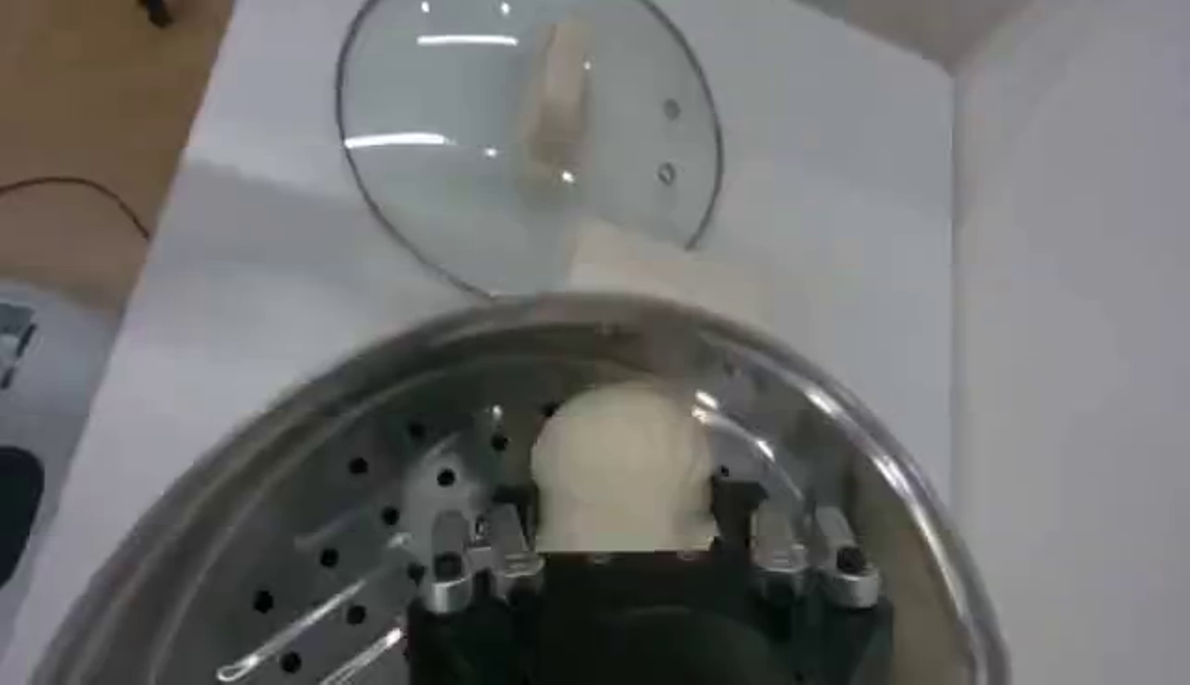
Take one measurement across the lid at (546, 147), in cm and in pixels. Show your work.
True span ≈ 27.9 cm
Edges: (346, 147), (720, 147)
Apparent span = 720 − 346 = 374 px
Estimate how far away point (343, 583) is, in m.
0.220
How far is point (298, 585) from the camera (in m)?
0.215
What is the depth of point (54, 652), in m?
0.140
